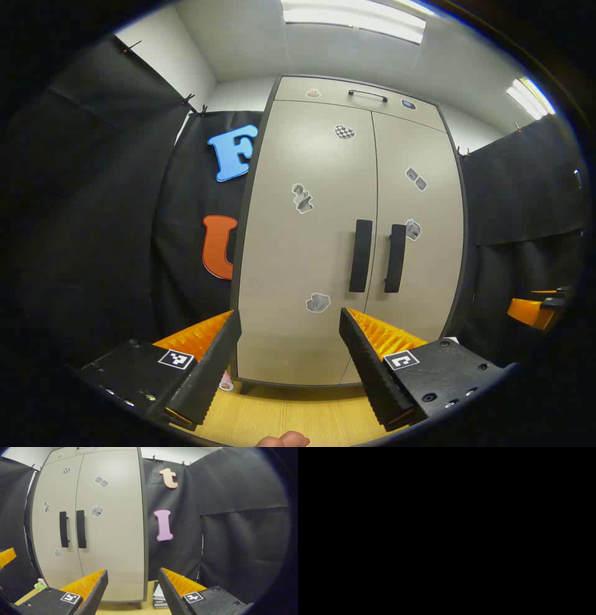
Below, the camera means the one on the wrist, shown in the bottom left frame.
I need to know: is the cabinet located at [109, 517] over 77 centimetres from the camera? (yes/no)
No.
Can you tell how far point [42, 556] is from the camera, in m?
0.296 metres.
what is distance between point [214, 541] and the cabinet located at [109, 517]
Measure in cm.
99.7 centimetres.
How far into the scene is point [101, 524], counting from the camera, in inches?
14.2 inches.
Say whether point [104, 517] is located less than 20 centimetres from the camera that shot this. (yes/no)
No.
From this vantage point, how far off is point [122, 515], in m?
0.377 metres.
